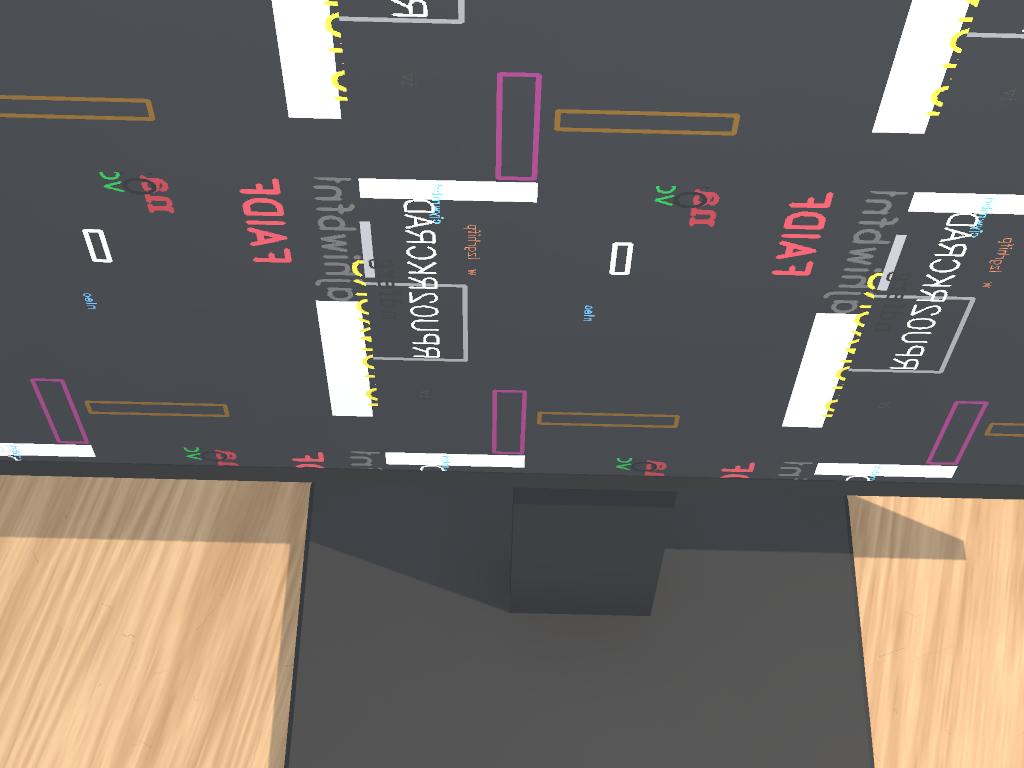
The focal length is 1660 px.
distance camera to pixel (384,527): 668 mm
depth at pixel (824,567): 662 mm
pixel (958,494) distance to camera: 540 mm
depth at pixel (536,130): 390 mm
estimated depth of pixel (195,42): 367 mm
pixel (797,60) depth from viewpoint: 368 mm
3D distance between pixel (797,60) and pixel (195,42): 133 mm
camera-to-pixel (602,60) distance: 369 mm
